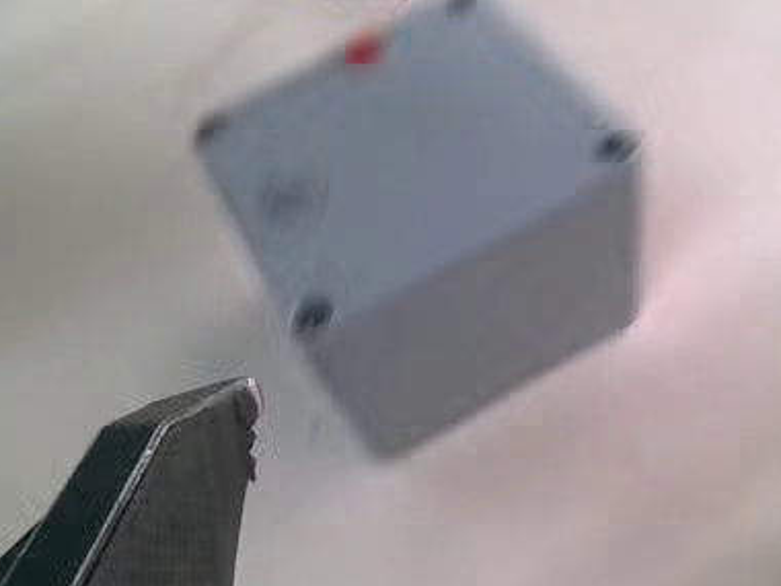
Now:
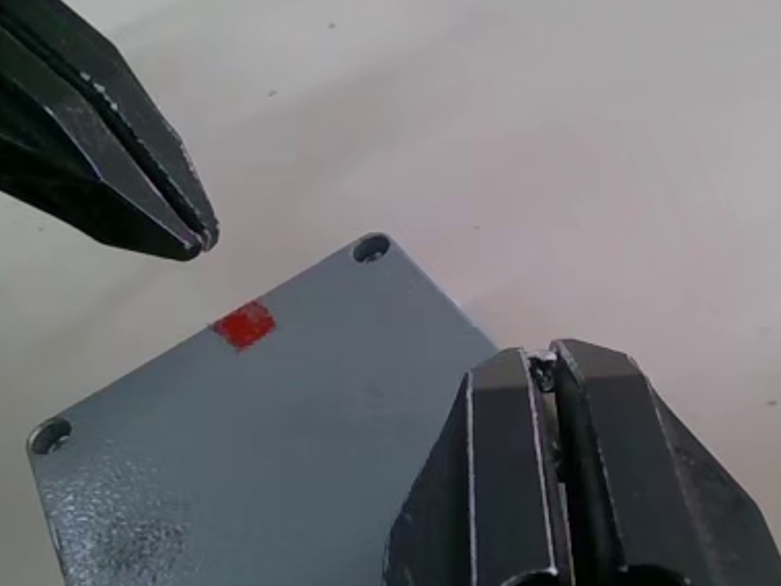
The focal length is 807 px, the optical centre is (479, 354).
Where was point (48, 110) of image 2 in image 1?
out of view
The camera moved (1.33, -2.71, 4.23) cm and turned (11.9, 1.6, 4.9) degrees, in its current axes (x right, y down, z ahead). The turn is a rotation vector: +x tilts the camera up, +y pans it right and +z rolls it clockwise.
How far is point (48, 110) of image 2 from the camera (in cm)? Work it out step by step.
In image 1: out of view, so can't triangulate
Depth ≈ 12.6 cm
